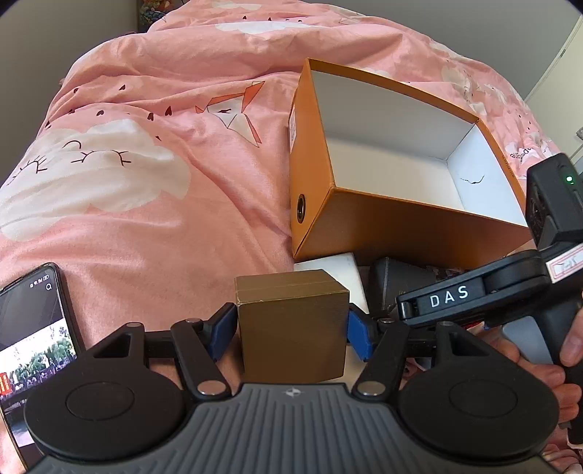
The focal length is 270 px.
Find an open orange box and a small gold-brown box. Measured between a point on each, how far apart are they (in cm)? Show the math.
Open orange box: pixel (364, 219), depth: about 20.9 cm
Small gold-brown box: pixel (292, 325), depth: about 13.0 cm
Gap across the image: about 8.3 cm
Depth gap = 20.9 - 13.0 = 7.9 cm
Straight-line distance = sqrt(gap across the image^2 + depth gap^2) = sqrt(8.3^2 + 7.9^2) = 11.5 cm
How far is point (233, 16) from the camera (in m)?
0.505
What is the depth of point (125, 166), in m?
0.197
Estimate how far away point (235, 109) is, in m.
0.348
